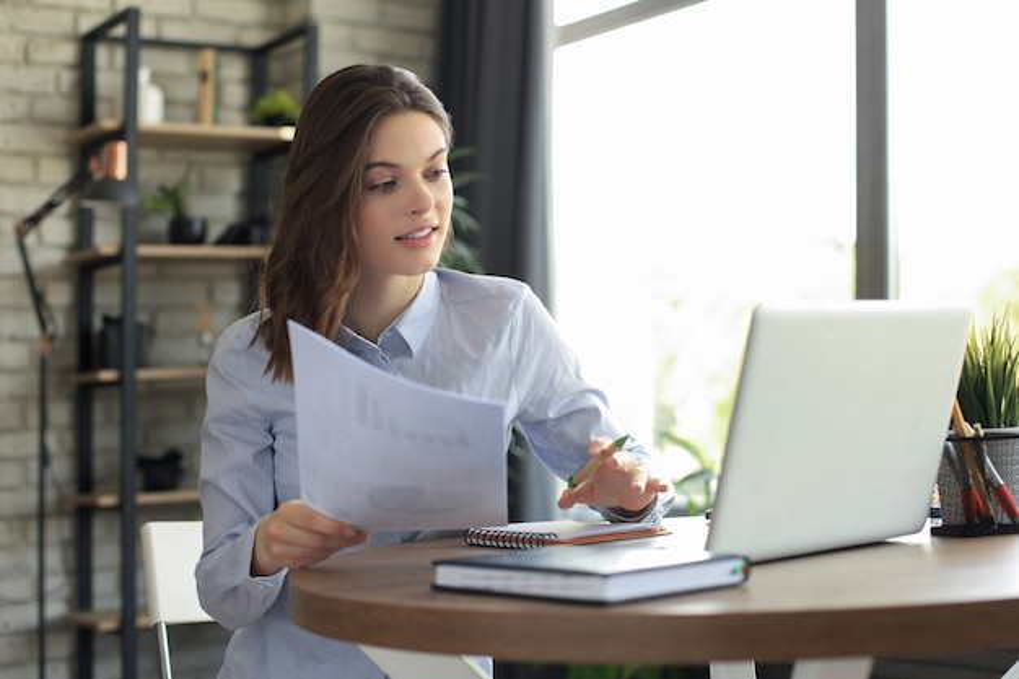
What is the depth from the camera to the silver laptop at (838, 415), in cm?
130.8
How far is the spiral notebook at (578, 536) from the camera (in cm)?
154.1
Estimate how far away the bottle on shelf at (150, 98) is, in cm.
427.3
